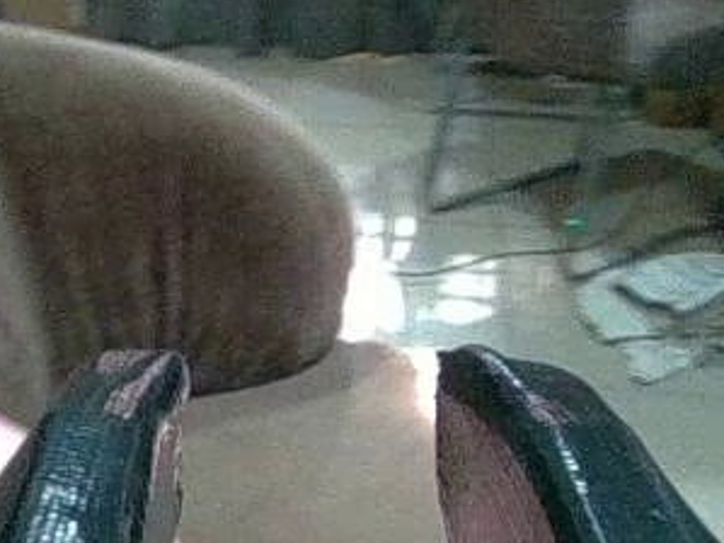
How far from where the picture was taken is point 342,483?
0.729 metres

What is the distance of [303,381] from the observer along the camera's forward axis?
2.894 feet

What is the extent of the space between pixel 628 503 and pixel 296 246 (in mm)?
795

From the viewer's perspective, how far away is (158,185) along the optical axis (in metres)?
0.795

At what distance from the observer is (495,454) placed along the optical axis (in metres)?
0.085

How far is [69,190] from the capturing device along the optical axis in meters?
0.756

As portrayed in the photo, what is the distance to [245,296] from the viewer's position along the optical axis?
84.7 cm

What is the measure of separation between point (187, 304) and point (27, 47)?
0.812 feet

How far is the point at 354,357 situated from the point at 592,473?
862mm

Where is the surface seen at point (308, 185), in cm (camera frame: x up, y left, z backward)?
(7.5, 4.8, -86.9)

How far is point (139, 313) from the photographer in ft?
2.626

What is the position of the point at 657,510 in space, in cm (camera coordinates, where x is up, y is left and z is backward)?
(-1.7, -2.0, -7.1)

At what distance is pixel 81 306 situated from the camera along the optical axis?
0.766 meters

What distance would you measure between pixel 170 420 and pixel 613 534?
3.7 cm

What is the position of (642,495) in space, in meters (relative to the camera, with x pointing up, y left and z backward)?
(-0.016, -0.019, -0.072)

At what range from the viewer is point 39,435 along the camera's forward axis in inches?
2.99

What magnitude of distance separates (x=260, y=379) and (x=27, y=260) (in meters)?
0.248
